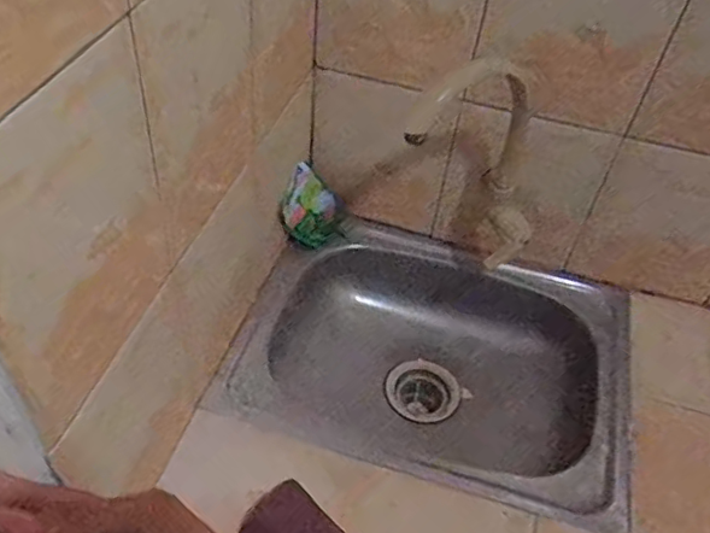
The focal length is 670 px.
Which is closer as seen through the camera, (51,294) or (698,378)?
(51,294)

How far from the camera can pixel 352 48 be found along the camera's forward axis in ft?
2.81

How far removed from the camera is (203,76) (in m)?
0.57

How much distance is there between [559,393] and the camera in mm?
912

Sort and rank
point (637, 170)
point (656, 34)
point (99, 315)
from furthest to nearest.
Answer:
1. point (637, 170)
2. point (656, 34)
3. point (99, 315)

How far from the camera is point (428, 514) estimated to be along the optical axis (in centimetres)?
72.3

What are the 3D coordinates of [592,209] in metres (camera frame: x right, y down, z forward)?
(0.329, -0.079, 0.950)

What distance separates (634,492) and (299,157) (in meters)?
0.61

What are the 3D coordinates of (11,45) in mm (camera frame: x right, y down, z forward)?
(-176, -113, 343)

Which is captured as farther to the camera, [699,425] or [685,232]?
[685,232]

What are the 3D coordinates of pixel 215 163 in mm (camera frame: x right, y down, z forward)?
(-140, -102, 669)

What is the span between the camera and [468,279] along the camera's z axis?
1.00m

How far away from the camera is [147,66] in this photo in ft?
1.58

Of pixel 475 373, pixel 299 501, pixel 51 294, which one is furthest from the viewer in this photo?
pixel 475 373

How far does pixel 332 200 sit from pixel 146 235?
1.544 ft

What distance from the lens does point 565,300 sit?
37.81 inches

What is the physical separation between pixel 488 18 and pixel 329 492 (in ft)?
1.84

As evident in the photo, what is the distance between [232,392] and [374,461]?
0.614ft

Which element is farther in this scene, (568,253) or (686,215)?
(568,253)

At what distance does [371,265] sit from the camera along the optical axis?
1.02 meters

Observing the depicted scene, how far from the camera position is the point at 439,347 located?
1005 mm

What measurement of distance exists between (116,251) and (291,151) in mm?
499

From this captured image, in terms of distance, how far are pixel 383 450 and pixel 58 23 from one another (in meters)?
0.57
